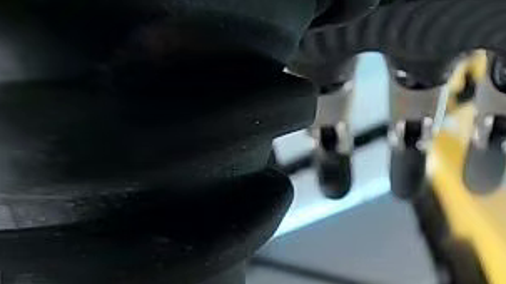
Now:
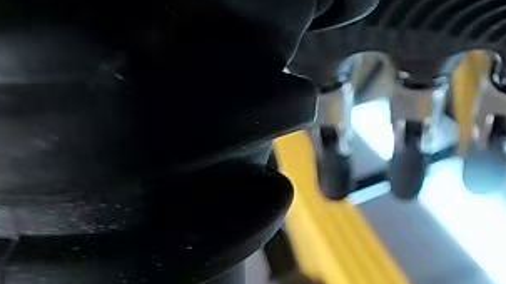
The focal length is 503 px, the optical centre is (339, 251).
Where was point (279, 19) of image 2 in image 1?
on the gripper
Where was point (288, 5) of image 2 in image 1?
on the gripper
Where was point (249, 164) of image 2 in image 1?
on the gripper
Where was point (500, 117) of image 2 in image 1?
on the gripper
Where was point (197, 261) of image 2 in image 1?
on the gripper
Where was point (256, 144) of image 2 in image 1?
on the gripper
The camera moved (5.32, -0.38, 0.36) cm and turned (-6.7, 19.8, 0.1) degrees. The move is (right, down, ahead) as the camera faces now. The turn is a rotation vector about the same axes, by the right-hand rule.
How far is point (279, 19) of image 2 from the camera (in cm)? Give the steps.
In image 1: it moves with the camera, so can't triangulate
Depth by eye ≈ 6.1 cm
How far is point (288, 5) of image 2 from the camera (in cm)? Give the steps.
In image 1: it moves with the camera, so can't triangulate
Depth by eye ≈ 6.1 cm
